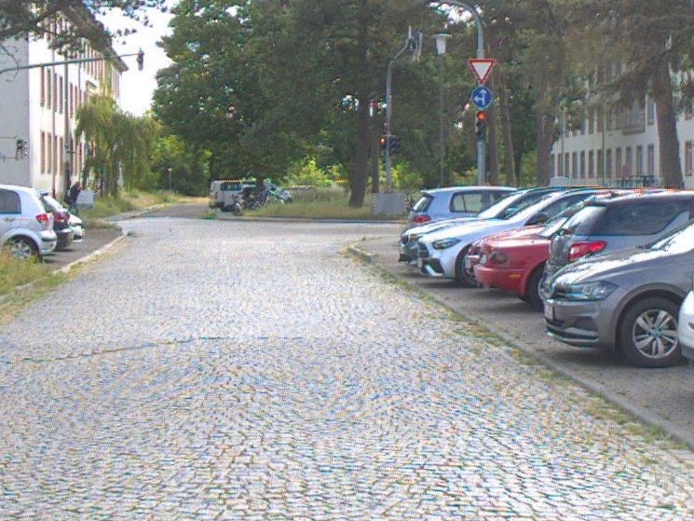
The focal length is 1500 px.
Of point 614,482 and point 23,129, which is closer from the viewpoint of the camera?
point 614,482

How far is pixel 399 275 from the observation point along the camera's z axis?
1036 inches

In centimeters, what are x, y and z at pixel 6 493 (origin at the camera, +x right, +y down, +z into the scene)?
(-171, 111, 751)

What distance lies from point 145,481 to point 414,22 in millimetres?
59075

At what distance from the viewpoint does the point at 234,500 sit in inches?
287

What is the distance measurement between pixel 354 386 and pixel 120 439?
9.84 ft

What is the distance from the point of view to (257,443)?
8853mm

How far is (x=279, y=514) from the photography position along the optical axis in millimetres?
6961

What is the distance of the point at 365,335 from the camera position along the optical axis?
15.7m

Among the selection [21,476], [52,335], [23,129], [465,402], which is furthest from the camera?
[23,129]

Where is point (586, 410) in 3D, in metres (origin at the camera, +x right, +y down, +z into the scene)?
(1.73, 1.03, 11.03)

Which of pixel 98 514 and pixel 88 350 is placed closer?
pixel 98 514

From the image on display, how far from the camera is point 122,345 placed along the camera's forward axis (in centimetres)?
1446

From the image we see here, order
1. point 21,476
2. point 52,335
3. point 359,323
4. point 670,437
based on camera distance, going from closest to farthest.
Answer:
point 21,476, point 670,437, point 52,335, point 359,323

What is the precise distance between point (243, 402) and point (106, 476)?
270cm

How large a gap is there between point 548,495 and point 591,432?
2272 millimetres

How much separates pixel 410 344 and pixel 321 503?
7.62 meters

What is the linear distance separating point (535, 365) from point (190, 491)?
668 centimetres

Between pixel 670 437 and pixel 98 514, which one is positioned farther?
pixel 670 437

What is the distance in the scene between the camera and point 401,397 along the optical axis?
11053mm

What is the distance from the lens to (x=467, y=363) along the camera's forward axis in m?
13.3

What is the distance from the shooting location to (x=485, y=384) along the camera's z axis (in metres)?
12.1

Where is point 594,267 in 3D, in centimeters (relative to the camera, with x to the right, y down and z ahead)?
(228, 6, 1397)
